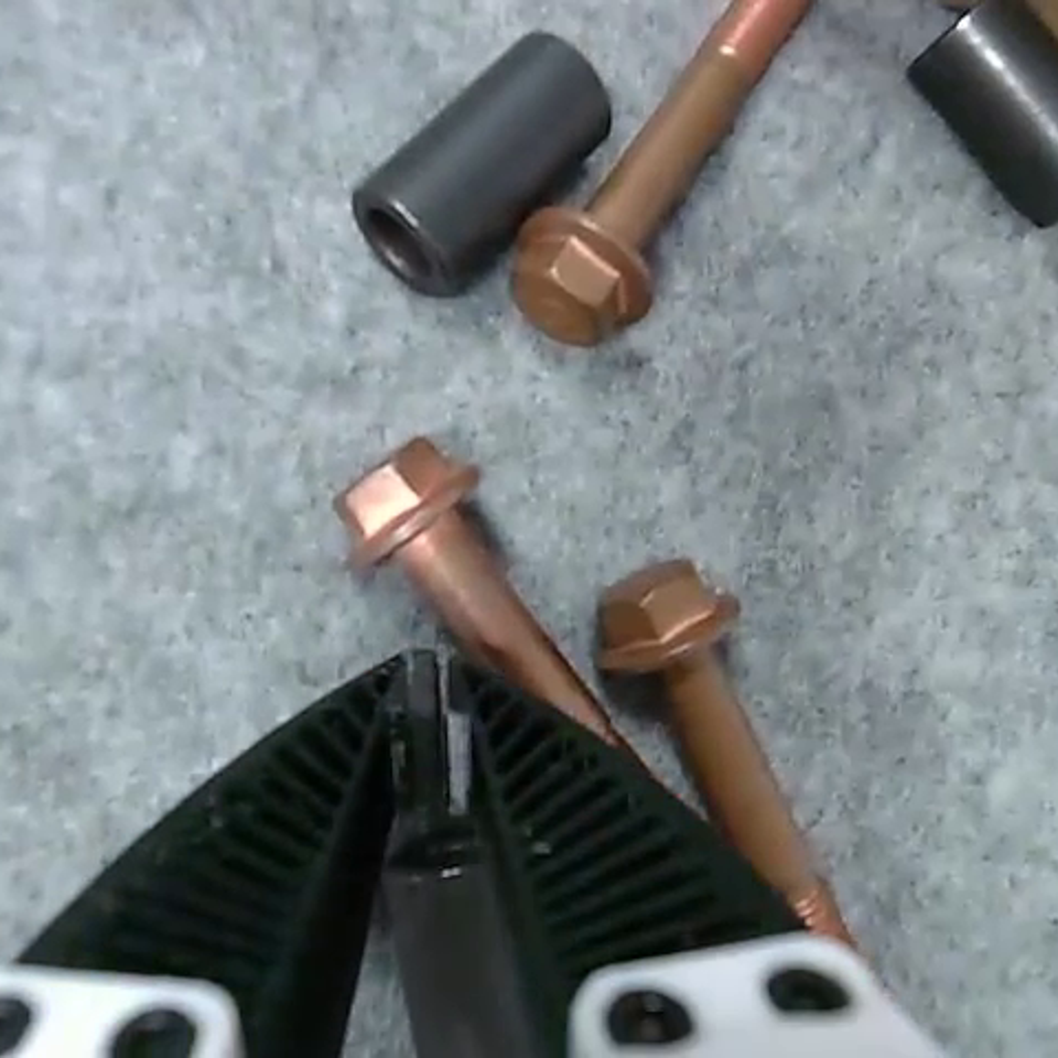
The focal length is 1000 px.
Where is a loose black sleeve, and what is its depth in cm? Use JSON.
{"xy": [481, 157], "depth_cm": 12.3}
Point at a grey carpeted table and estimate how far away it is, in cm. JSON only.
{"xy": [67, 441], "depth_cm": 12.1}
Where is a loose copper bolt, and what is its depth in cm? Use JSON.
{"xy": [439, 549], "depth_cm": 12.1}
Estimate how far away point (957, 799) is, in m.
0.141
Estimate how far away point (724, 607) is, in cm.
12.1
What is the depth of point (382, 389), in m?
0.131
